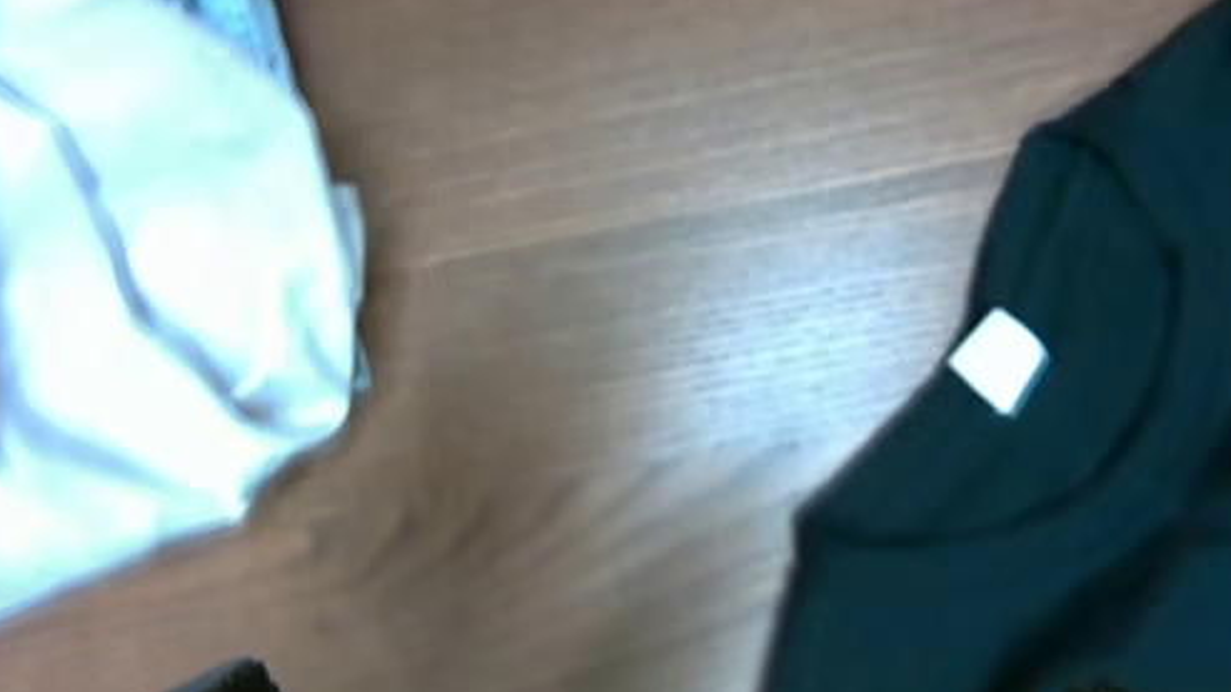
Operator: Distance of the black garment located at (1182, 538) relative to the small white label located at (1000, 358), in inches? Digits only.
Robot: 3.9
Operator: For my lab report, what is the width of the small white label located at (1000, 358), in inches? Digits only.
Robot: 1.2
